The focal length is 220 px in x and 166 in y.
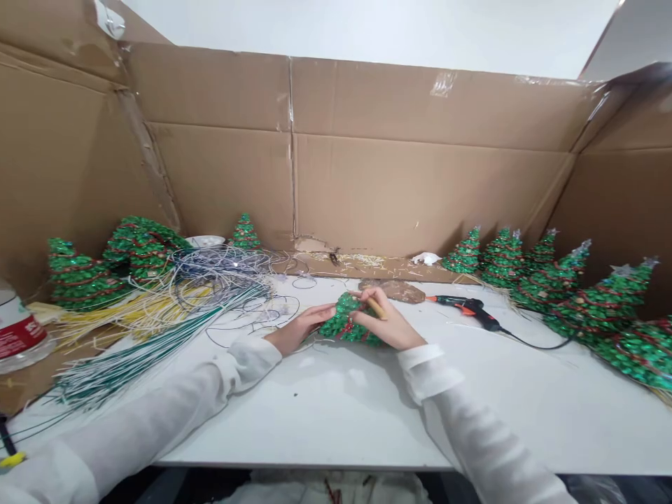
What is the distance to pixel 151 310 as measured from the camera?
0.401 meters

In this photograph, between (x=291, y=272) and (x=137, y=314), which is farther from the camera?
(x=291, y=272)

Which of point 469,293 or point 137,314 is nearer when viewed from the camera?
point 137,314

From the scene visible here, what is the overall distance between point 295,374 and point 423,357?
0.184 meters

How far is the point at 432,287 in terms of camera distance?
0.566m

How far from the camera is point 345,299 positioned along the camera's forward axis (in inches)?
14.15

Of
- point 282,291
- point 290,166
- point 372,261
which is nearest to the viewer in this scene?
point 282,291

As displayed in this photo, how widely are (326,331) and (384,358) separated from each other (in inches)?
4.38

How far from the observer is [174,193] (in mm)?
645

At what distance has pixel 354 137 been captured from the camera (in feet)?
1.797

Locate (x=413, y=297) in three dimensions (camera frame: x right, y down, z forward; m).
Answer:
(0.184, 0.143, 0.511)

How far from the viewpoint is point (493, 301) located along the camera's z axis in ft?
1.693

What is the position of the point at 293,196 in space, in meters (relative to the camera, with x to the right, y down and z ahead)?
(-0.121, -0.214, 0.643)

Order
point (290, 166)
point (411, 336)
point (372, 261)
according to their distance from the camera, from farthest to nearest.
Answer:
point (372, 261) → point (290, 166) → point (411, 336)

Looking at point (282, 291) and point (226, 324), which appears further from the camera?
point (282, 291)

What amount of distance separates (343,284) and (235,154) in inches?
20.94

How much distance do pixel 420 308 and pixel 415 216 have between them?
1.205 ft

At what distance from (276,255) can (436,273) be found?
19.47 inches

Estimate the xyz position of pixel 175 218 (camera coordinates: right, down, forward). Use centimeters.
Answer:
(-47.9, -13.3, 67.9)

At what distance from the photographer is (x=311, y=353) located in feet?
1.150

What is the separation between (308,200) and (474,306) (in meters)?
0.553

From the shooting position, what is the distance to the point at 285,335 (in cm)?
31.7

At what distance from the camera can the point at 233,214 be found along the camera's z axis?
0.683 m
